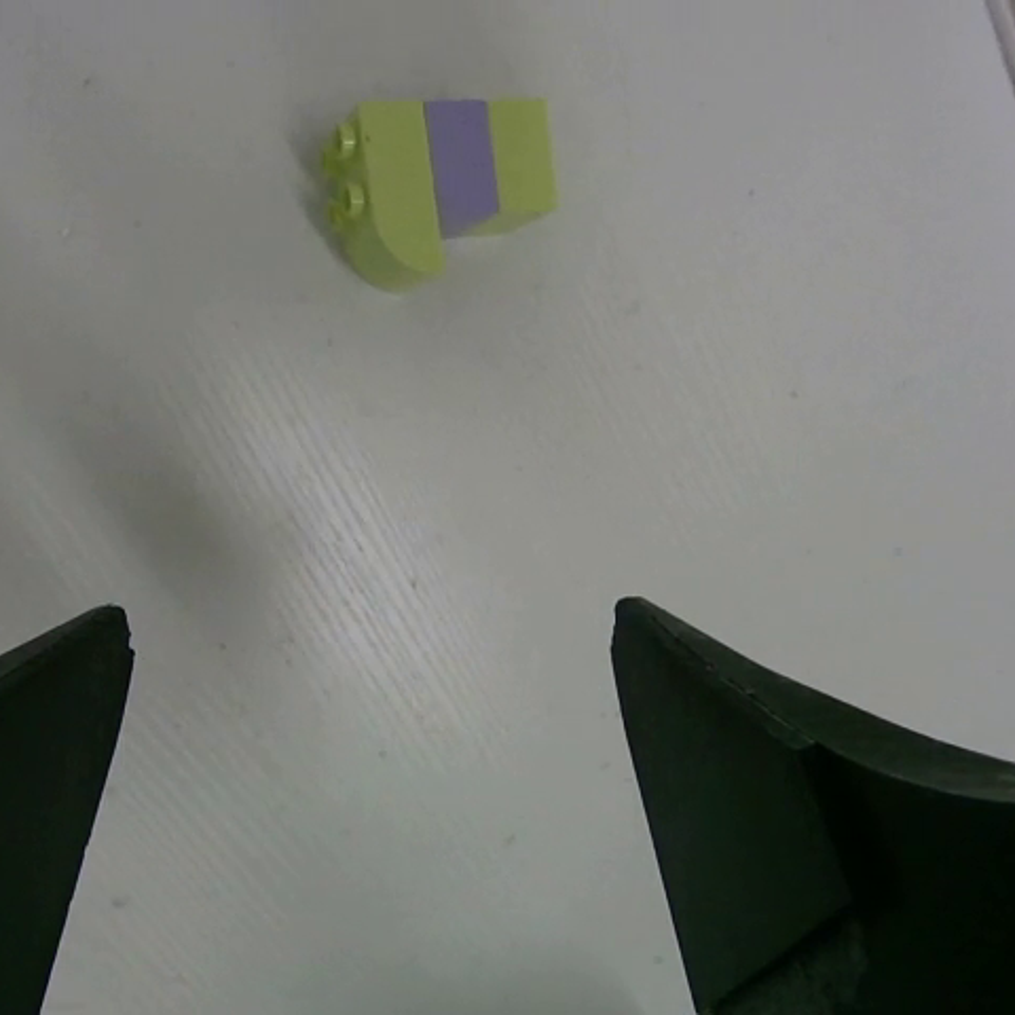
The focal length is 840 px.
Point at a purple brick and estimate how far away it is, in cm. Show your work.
Location: (459, 125)
Opposite edges: (455, 101), (471, 226)
Span in pixels = √((471 − 455)² + (226 − 101)²) = 126 px
Real span ≈ 3.4 cm
Distance = focal length × real span ÷ span in pixels = 840 × 3.4 ÷ 126 = 22.7 cm
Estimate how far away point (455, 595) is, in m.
0.275
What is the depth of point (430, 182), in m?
0.229
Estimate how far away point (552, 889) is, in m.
0.297
